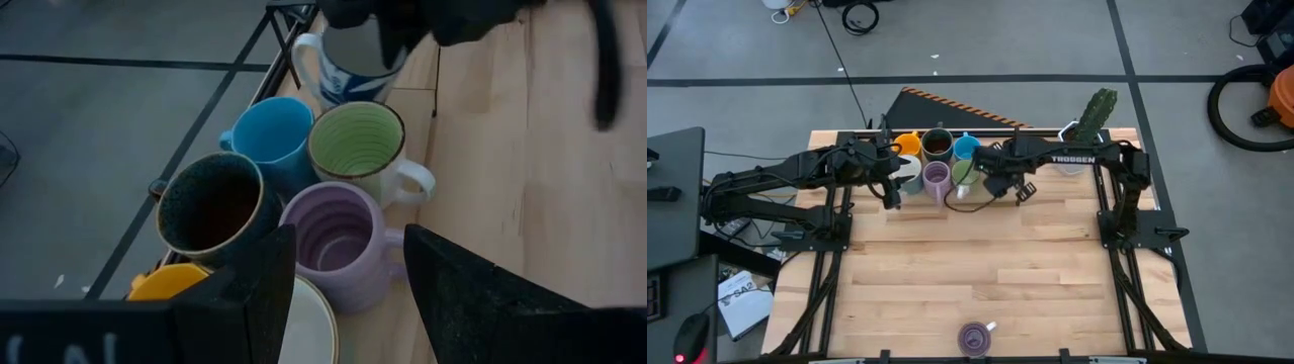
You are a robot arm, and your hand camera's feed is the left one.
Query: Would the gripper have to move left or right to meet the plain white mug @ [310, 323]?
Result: left
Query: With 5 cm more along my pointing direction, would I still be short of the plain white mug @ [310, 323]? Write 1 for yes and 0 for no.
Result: 1
